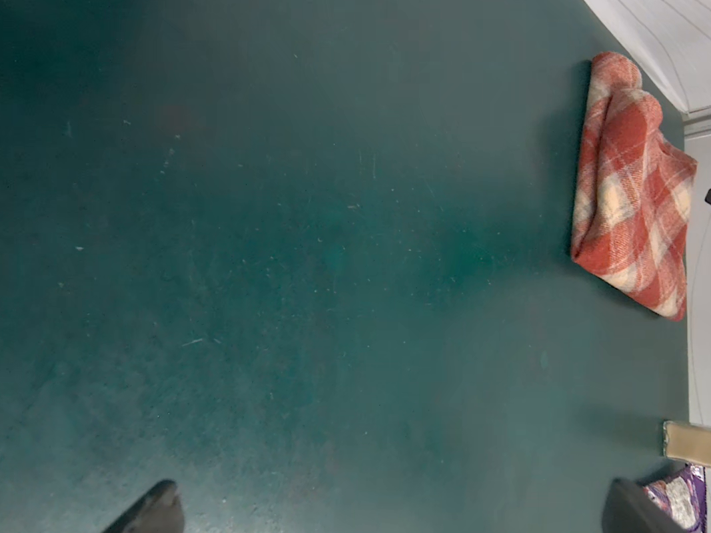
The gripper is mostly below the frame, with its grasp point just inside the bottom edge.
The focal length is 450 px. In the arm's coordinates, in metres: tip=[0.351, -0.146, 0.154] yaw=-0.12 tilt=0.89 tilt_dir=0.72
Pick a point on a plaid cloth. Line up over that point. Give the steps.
Plaid cloth: at (631, 215)
Going straight down, the gripper lands at: (190, 419)
Error right in the image ≈ 0.390 m
Error up in the image ≈ 0.142 m
Image right, in the arm's axes = (cos(yaw), sin(yaw)) = (cos(-0.12), sin(-0.12)) = (0.993, -0.120)
Image up, in the arm's axes = (-sin(yaw), cos(yaw)) = (0.120, 0.993)
Move = error right · image right + error up · image up = 0.390 · (0.993, -0.120) + 0.142 · (0.120, 0.993) = (0.404, 0.094) m
Target = tip + move = (0.351, -0.146) + (0.404, 0.094) = (0.755, -0.052) m
Length of the move = √(0.404² + 0.094²) = 0.415 m
Lined up before moving (within 0.02 m)? 0.415 ≥ 0.02, so no
